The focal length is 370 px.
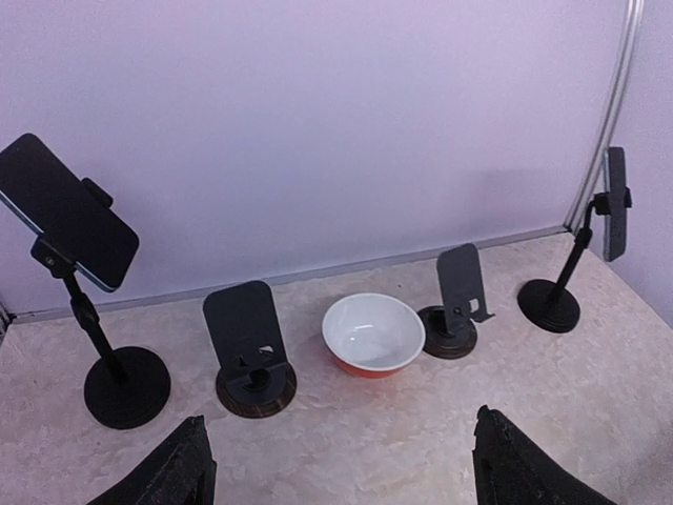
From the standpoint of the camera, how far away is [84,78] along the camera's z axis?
1.050ft

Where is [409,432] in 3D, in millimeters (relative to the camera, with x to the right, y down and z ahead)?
(78, 195, 366)

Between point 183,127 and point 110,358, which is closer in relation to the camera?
point 110,358

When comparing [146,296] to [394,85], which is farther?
[146,296]

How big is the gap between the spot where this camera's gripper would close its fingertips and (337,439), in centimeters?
29.9

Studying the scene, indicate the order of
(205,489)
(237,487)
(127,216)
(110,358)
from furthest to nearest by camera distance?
(127,216) → (110,358) → (237,487) → (205,489)

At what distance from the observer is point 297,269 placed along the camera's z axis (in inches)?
23.25

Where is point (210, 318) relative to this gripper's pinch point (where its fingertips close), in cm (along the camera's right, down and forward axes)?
(-11.8, 0.9, 23.2)

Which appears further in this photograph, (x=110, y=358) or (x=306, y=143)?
(x=306, y=143)

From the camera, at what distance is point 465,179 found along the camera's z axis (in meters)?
0.594

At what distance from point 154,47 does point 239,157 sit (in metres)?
0.175

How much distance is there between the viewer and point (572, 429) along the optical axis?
0.357 metres

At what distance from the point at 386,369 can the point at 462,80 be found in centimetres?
41.1

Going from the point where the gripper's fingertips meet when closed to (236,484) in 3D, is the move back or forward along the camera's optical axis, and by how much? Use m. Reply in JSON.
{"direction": "forward", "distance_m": 0.212}

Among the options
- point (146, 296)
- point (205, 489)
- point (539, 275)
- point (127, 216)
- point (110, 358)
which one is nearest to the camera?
point (205, 489)

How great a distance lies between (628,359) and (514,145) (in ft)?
1.348

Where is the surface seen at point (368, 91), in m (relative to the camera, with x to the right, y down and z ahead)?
(0.040, -0.211, 0.452)

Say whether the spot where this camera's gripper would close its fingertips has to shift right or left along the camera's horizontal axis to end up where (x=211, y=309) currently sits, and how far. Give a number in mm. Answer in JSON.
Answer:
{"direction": "left", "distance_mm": 116}

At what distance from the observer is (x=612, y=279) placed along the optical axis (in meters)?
0.604

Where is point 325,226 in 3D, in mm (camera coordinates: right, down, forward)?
(-18, -40, 559)

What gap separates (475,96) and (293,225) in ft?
1.116

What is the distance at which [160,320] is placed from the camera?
47.1 cm

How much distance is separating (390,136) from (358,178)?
77 millimetres

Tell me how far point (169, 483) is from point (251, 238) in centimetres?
47.3

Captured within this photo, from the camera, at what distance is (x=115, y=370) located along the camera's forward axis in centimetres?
34.8

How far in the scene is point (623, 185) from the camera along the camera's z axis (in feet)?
1.258

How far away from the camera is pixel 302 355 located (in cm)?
44.6
